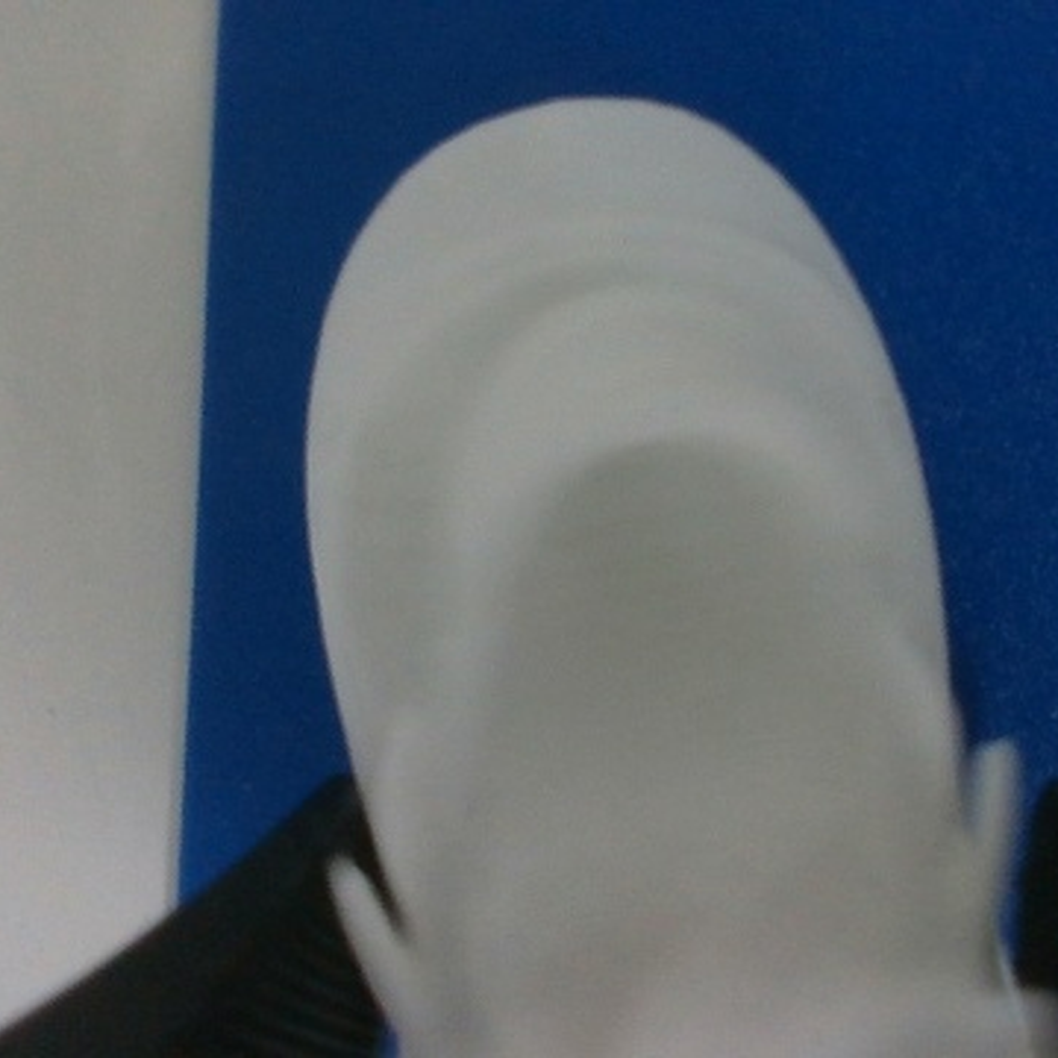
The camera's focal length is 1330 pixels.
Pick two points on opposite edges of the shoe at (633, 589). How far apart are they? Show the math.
Actual size ≈ 6.4 cm
Opposite edges: (320, 608), (939, 571)
Apparent size = √((939 − 320)² + (608 − 571)²) = 620 px
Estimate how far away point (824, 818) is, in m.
0.12
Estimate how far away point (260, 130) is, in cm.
13.0
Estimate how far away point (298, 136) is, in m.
0.13
